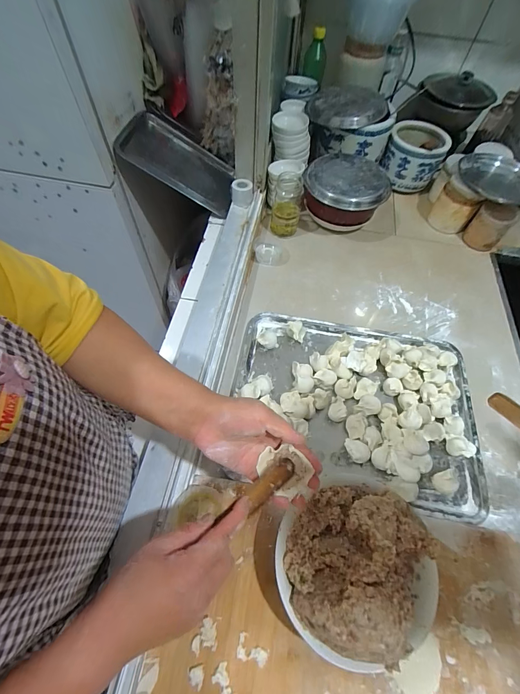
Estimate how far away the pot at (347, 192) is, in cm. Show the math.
Edge pixels: (304, 192), (391, 192)
Real size: about 21.6 cm
Apparent size = 391 - 304 = 87 px
Focal length: about 320 px
Depth = focal length * real size / apparent size = 320 * 21.6 / 87 = 79.4 cm
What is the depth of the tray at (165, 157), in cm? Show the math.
Edge pixels: (119, 133), (231, 202)
Real size: about 33.7 cm
Apparent size = sqrt((231 - 119)^2 + (202 - 133)^2) = 132 px
Depth = focal length * real size / apparent size = 320 * 33.7 / 132 = 81.7 cm
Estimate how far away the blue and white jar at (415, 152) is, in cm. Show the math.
Edge pixels: (425, 122), (401, 194)
Real size: about 21.2 cm
Apparent size = sqrt((425 - 401)^2 + (194 - 122)^2) = 76 px
Depth = focal length * real size / apparent size = 320 * 21.2 / 76 = 89.3 cm
